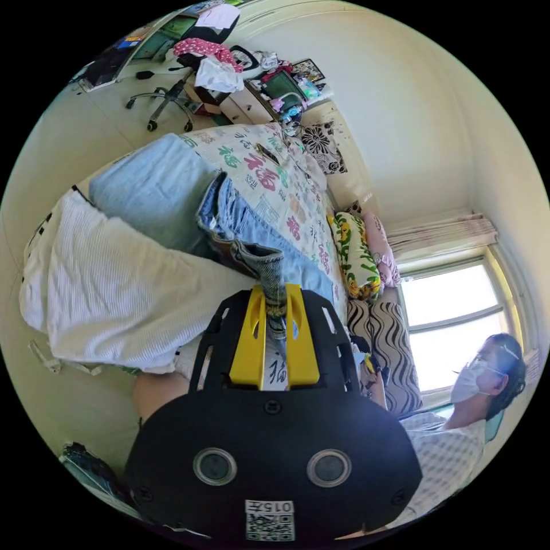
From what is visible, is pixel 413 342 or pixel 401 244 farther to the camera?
pixel 401 244

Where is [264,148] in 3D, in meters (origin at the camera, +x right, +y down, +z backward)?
(-0.073, -0.749, -0.730)

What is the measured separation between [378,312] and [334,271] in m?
0.635

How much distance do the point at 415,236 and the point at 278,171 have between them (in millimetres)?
2042

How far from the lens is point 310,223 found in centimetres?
100.9

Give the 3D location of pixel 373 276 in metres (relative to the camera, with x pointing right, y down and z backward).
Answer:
(0.846, -0.035, -1.275)

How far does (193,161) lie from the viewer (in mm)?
270

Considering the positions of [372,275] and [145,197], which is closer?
[145,197]

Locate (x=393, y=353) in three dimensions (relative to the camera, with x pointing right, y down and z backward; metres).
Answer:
(0.955, 0.602, -1.041)

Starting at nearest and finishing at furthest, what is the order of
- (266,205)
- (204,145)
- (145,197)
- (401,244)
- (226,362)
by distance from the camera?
(226,362)
(145,197)
(204,145)
(266,205)
(401,244)

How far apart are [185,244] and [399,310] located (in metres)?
1.767

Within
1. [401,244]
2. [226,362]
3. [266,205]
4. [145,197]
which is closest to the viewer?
[226,362]

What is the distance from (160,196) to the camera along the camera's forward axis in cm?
19.9

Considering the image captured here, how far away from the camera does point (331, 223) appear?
1458 mm

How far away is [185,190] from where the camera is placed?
25.5 cm

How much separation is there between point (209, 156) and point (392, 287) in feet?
6.615

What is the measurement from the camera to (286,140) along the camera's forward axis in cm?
105.0

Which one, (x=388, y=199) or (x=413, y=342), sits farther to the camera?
(x=388, y=199)

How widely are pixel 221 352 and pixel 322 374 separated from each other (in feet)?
0.157

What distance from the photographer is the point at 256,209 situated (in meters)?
0.546

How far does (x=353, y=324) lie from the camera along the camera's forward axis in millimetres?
1344

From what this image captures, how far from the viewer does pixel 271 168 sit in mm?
729
